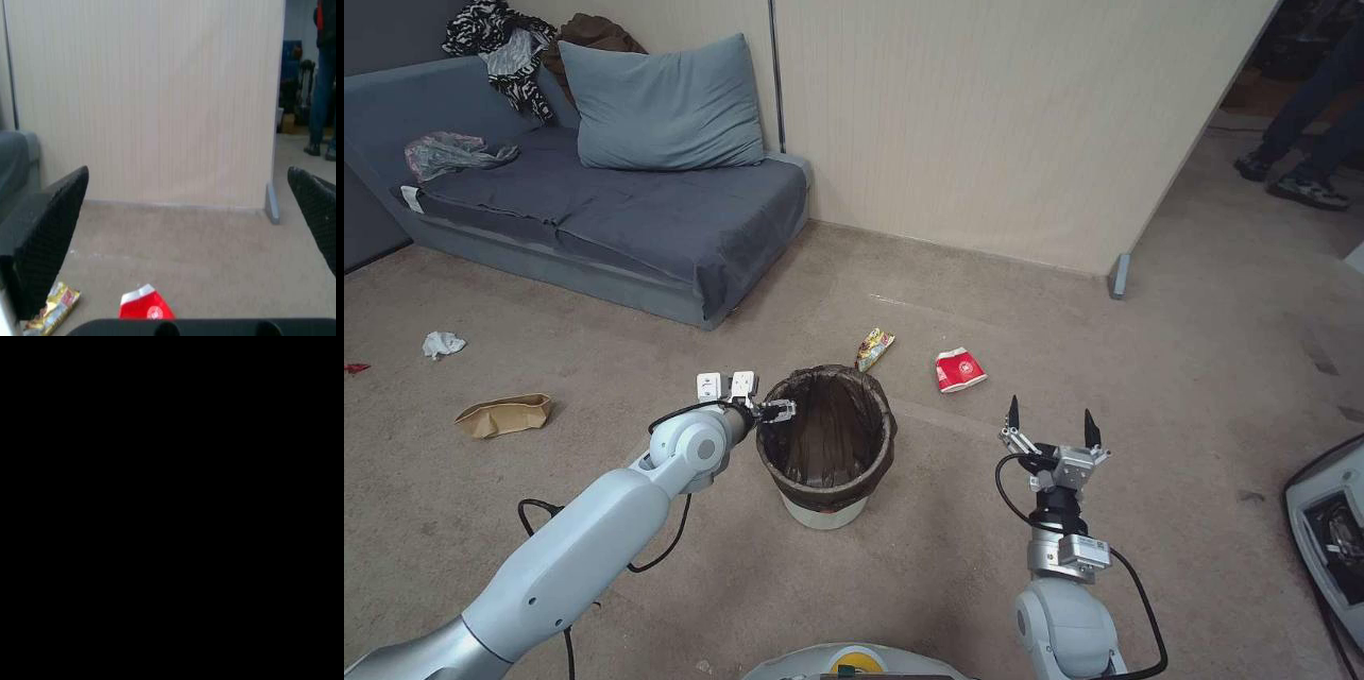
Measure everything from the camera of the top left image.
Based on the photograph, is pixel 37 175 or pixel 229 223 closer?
pixel 229 223

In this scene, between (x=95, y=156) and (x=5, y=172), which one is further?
(x=95, y=156)

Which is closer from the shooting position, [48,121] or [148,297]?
[148,297]

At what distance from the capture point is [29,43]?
111.2 centimetres

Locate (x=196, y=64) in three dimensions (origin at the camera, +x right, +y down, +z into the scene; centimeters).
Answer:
(13.0, -35.5, 104.0)

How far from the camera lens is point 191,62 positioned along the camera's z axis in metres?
1.041

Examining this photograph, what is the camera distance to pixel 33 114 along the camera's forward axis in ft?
3.876

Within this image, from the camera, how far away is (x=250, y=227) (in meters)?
0.978

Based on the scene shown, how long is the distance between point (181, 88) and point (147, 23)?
26.6 centimetres

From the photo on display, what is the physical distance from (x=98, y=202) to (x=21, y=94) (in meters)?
0.575

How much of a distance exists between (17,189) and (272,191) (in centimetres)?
119.1

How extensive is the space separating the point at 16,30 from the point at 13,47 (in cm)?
6.5

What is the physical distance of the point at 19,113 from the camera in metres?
1.190

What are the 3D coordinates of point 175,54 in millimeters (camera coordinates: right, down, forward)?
(30, -391, 1043)

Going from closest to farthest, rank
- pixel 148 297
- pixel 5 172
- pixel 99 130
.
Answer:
pixel 148 297
pixel 5 172
pixel 99 130

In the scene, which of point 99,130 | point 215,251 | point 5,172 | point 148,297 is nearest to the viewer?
point 148,297

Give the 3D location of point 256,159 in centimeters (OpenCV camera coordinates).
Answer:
(42.3, -3.1, 109.1)

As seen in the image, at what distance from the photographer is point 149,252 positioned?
2.673 ft

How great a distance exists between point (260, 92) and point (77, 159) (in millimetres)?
941

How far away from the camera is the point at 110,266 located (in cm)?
74.2

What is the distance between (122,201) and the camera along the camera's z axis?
47.77 inches

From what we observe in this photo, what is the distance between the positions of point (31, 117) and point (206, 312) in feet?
3.677

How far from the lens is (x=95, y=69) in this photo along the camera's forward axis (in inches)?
43.25
